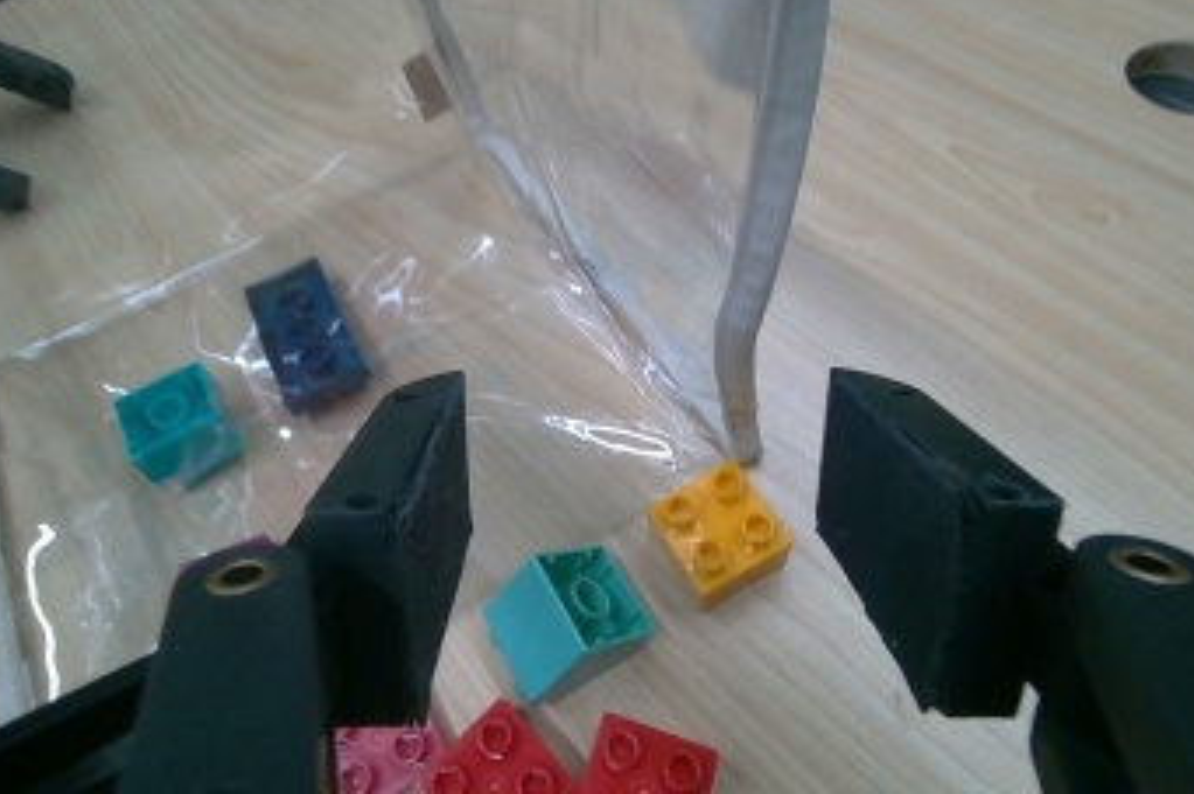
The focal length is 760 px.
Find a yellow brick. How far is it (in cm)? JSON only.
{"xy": [719, 529], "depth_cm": 22.2}
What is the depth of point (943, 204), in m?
0.30
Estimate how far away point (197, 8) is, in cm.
44.3
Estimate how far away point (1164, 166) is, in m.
0.30
